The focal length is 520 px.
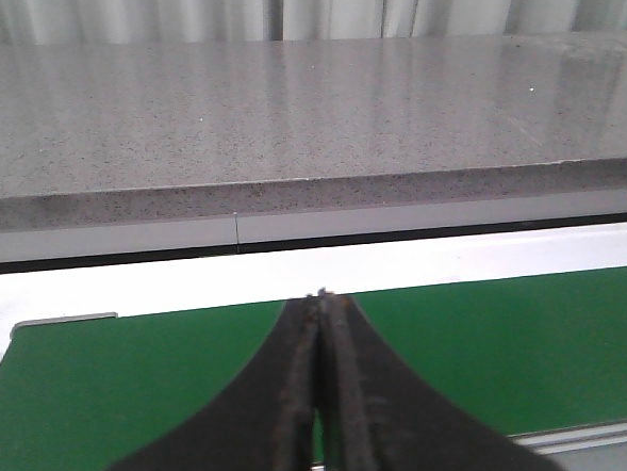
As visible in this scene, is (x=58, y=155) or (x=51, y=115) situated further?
(x=51, y=115)

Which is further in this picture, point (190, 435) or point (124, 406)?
point (124, 406)

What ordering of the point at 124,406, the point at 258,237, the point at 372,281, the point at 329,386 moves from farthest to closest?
the point at 258,237
the point at 372,281
the point at 124,406
the point at 329,386

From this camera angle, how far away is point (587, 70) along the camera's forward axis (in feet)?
2.971

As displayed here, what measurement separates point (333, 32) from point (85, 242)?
2.378 ft

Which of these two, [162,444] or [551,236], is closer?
[162,444]

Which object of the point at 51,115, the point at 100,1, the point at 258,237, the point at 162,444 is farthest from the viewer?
the point at 100,1

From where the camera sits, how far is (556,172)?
599mm

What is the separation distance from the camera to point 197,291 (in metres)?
0.555

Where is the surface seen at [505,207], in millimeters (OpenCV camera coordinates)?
(230, -34, 627)

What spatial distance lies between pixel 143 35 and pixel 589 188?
0.865 m

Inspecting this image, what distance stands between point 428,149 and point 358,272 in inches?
6.91

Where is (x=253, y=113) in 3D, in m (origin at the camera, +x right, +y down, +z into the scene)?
(-0.084, -0.171, 0.726)

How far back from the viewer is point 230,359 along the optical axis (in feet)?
1.269

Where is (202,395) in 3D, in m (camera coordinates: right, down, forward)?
(-0.075, 0.108, 0.360)

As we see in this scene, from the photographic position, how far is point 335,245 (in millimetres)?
632

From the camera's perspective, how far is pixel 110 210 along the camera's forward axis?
553 mm

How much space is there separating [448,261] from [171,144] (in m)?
0.358

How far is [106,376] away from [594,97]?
30.24 inches

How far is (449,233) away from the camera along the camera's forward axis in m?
0.647

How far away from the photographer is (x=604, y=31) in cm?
117.0

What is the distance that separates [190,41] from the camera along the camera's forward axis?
41.68 inches

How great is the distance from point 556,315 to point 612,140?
0.343 meters
